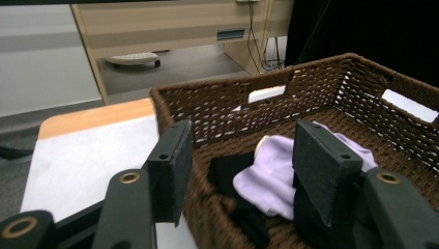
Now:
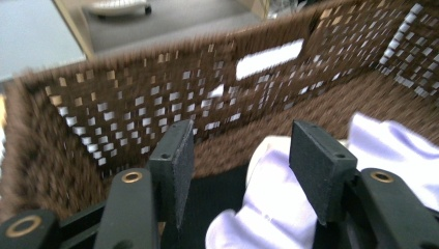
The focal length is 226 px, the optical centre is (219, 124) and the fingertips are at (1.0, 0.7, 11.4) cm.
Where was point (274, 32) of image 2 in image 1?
[270, 78]
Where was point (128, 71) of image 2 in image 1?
[197, 91]
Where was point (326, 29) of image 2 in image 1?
[298, 80]
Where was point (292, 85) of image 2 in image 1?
[280, 110]
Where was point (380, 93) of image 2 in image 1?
[335, 121]
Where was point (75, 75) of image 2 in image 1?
[175, 89]
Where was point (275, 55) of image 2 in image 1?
[270, 92]
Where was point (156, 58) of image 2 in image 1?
[211, 86]
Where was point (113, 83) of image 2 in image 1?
[188, 97]
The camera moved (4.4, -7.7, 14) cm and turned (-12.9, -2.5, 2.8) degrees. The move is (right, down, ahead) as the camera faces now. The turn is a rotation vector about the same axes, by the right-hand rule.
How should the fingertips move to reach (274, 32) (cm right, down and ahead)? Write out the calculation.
Same point in image 1: (270, 78)
Lens distortion: small
Corrected for the turn = (270, 78) rotated by (12.9, 2.5, -2.8) degrees = (281, 18)
Parallax in y = 18 - 32 = -14 px
Pixels from centre = 18 - 124 = -106 px
Depth = (focal length × move down - pixels from centre × move ahead) / parallax = (226 × (-7.7) - (-106) × 14) / (-14) = (-1740.2 - (-1484)) / (-14) = -256.2 / (-14) = 18.3 cm
Right of the camera = (x - centre x) × depth / focal length = (274 - 219) × 18.3 / 226 = 4.5 cm
Down from the camera = (y - centre y) × depth / focal length = (32 - 124) × 18.3 / 226 = -7.4 cm
Offset = (right, down, depth) - fingertips = (4.5, -7.4, 18.3) - (1.0, 0.7, 11.4) = (3.5, -8.1, 6.9) cm
Between the fingers? no
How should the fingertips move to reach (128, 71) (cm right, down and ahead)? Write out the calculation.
Same point in image 1: (197, 91)
Lens distortion: small
Corrected for the turn = (197, 91) rotated by (12.9, 2.5, -2.8) degrees = (203, 38)
Parallax in x = 203 - 128 = 75 px
Pixels from centre = 203 - 219 = -16 px
Depth = (focal length × move right - pixels from centre × move ahead) / parallax = (226 × 4.4 - (-16) × 14) / 75 = (994.4 - (-224)) / 75 = 1218.4 / 75 = 16.2 cm
Right of the camera = (x - centre x) × depth / focal length = (128 - 219) × 16.2 / 226 = -6.5 cm
Down from the camera = (y - centre y) × depth / focal length = (71 - 124) × 16.2 / 226 = -3.8 cm
Offset = (right, down, depth) - fingertips = (-6.5, -3.8, 16.2) - (1.0, 0.7, 11.4) = (-7.5, -4.5, 4.8) cm
Between the fingers? no
